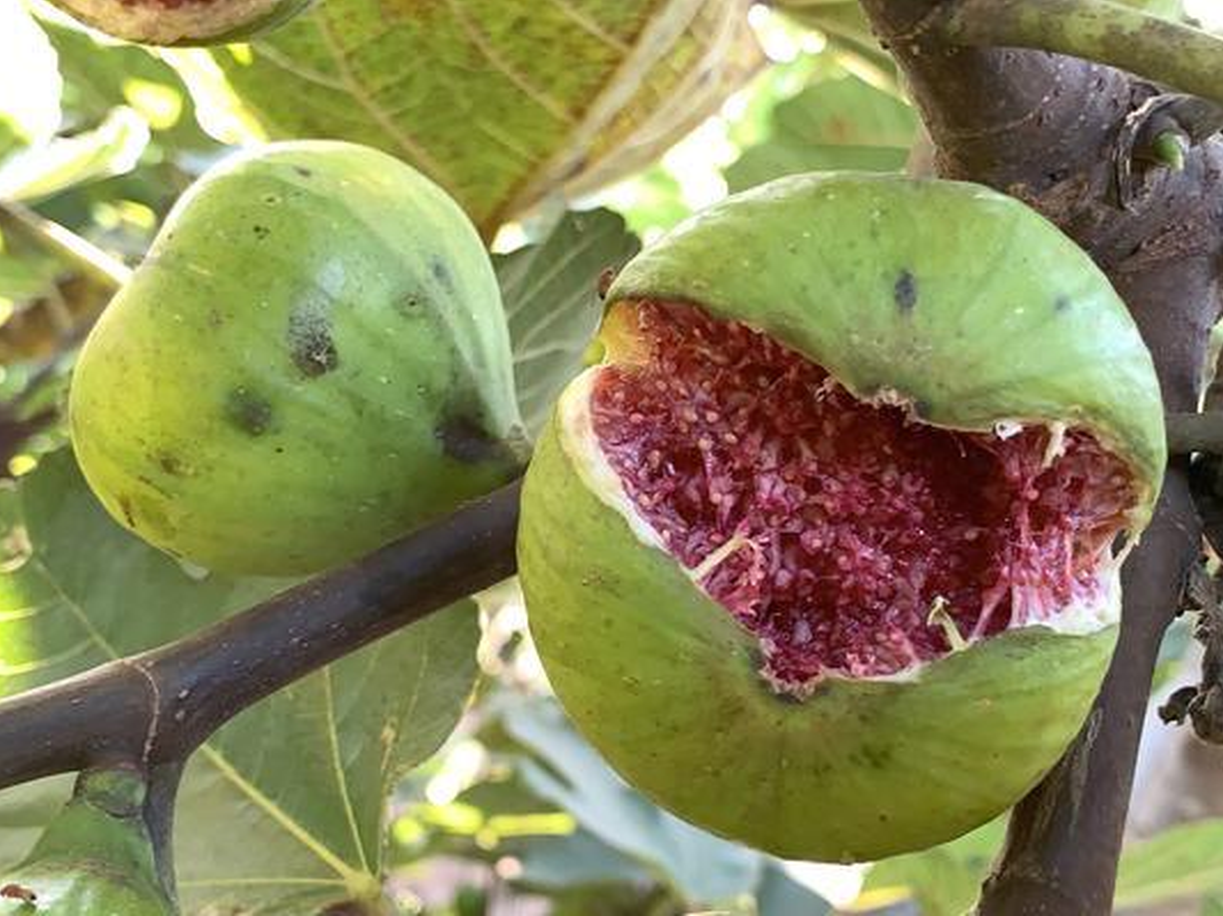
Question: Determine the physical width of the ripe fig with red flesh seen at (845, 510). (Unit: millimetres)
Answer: roughly 52 millimetres

